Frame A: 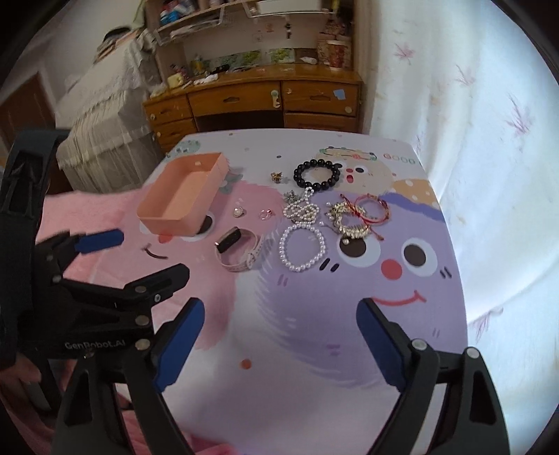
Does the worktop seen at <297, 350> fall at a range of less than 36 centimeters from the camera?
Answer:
yep
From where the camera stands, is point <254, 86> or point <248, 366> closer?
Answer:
point <248, 366>
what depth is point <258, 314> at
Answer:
25.5 centimeters
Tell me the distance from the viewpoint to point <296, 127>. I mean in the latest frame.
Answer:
91.5 centimeters
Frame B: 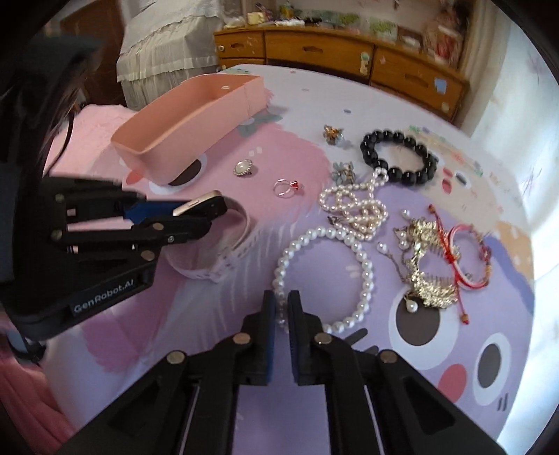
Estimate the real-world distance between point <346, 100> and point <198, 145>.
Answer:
22.7 centimeters
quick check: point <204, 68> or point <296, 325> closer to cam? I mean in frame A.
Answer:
point <296, 325>
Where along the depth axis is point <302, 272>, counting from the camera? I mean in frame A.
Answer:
28.2 centimeters
